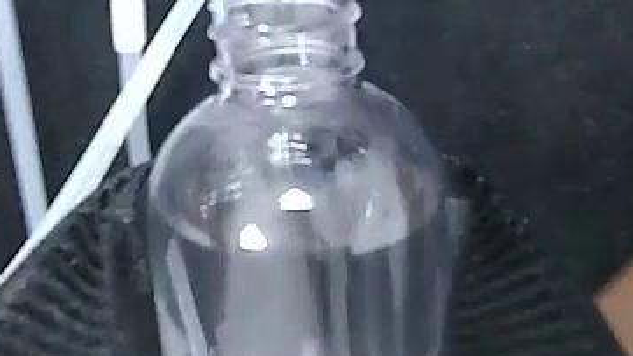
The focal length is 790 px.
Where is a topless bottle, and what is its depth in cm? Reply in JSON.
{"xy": [286, 258], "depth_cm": 10.6}
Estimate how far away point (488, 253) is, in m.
0.11
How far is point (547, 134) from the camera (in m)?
0.13
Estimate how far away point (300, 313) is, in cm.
10.7
